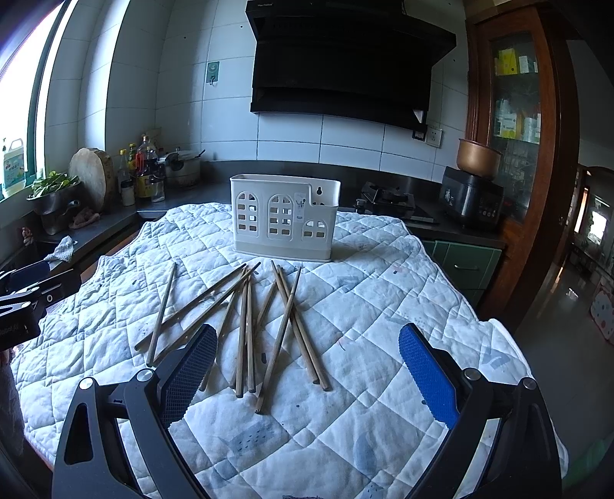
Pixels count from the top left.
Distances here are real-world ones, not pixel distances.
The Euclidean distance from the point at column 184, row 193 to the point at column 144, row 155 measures 27 centimeters.
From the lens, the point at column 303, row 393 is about 20 centimeters away.
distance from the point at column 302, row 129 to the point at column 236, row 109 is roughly 37 centimeters
